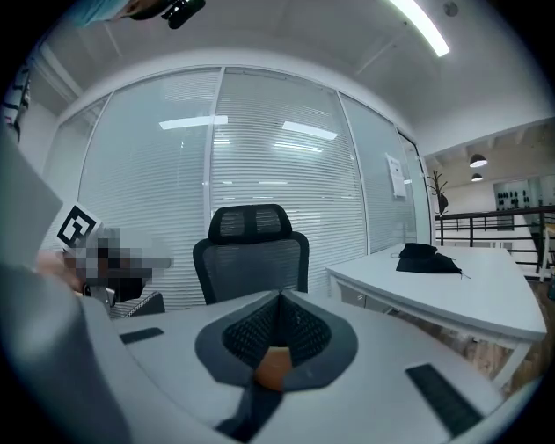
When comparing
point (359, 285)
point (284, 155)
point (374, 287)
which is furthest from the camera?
point (284, 155)

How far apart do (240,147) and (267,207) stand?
41.5cm

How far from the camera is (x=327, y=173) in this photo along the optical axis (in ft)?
2.81

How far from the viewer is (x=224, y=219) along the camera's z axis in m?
0.55

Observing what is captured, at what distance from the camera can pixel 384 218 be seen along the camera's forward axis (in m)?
1.01

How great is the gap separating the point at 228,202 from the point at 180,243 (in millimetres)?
328

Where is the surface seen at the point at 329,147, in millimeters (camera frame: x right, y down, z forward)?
(387, -562, 882)

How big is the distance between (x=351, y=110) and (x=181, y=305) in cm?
211.5

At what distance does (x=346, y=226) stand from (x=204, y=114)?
1212mm

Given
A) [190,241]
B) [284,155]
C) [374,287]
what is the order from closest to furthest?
[374,287], [190,241], [284,155]

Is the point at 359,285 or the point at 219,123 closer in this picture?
the point at 359,285

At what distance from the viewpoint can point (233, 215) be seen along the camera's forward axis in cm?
57.9

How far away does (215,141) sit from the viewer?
65.9 centimetres

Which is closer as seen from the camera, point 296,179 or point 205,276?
point 205,276

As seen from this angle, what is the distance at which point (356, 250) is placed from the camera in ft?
2.92

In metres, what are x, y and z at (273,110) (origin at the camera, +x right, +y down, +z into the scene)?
(-0.033, -0.784, 0.774)

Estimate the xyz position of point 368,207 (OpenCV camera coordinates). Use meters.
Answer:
(0.746, -0.124, 0.954)

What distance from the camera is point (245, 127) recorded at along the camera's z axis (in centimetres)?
71.3

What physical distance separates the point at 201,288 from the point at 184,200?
450 millimetres

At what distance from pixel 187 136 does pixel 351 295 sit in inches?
60.75

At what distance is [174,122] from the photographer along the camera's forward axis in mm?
591

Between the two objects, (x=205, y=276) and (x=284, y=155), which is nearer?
(x=205, y=276)

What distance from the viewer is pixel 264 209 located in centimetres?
61.5
